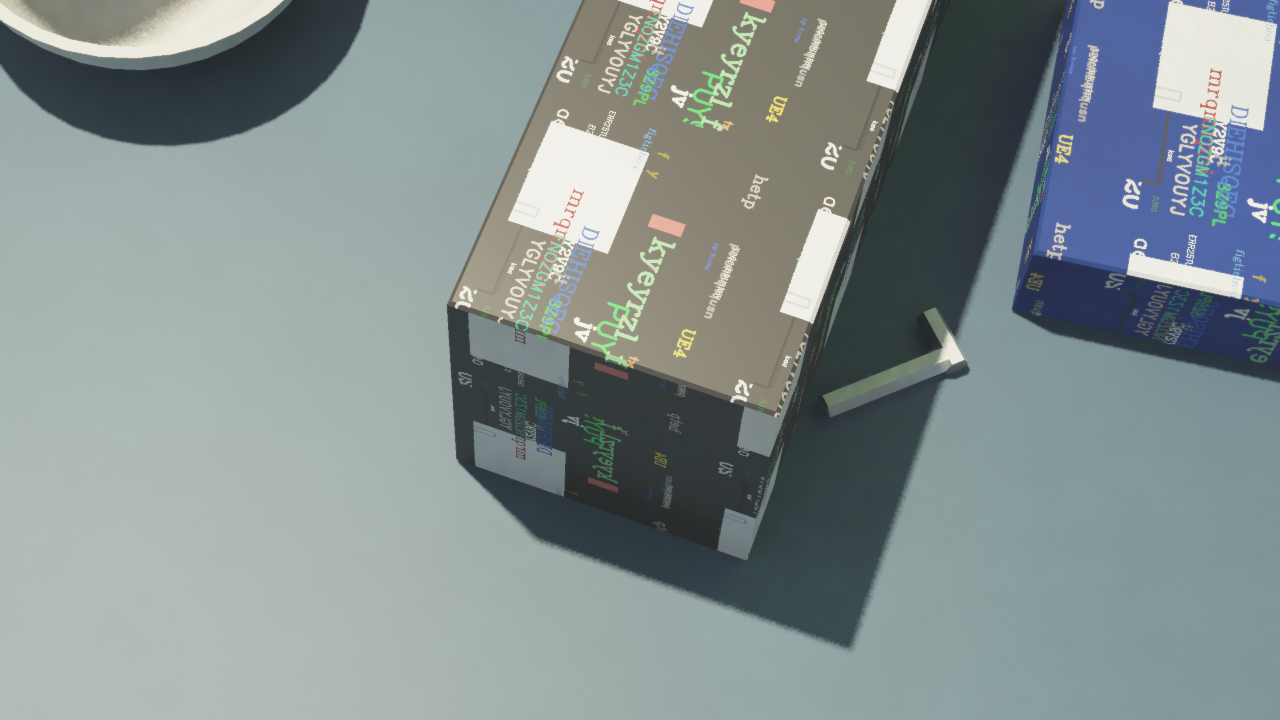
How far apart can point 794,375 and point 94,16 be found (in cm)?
21.6

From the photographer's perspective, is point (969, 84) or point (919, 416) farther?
point (969, 84)

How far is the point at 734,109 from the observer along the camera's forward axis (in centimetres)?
51.1

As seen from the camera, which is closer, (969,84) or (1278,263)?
(1278,263)

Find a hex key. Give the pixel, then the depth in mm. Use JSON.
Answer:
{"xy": [902, 371], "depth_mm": 567}

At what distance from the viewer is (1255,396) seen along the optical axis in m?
0.574

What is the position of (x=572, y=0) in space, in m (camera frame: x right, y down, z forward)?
(-0.017, -0.089, 0.614)

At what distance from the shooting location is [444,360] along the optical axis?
1.868 ft

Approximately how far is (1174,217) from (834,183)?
9.9cm

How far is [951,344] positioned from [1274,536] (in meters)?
0.084

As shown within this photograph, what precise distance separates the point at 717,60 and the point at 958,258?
0.100 m

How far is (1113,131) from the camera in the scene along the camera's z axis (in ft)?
1.869

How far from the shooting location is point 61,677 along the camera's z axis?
53.3 centimetres

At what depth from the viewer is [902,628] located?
0.546 m

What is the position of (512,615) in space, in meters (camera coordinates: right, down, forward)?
(-0.028, 0.056, 0.543)

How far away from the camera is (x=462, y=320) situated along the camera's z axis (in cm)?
49.3

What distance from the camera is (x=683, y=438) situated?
1.658 ft
